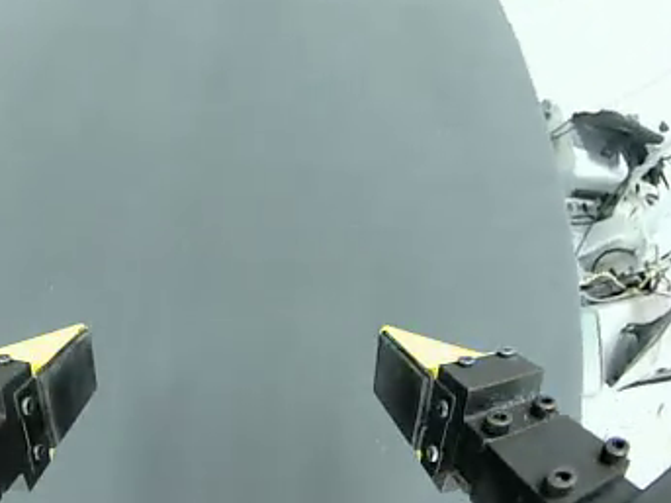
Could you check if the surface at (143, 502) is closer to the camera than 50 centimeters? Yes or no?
Yes

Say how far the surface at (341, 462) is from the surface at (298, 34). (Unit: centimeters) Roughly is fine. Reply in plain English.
Taking depth into account, the surface at (341, 462) and the surface at (298, 34) are 36 centimeters apart.

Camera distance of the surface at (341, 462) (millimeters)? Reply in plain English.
The surface at (341, 462) sits 255 millimeters from the camera.

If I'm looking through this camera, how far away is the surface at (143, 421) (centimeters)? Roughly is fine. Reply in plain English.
From the lens, the surface at (143, 421) is about 23 centimeters away.

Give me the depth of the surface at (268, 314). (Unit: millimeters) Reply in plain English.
The distance from the camera to the surface at (268, 314) is 274 millimeters.

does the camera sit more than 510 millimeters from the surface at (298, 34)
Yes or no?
No

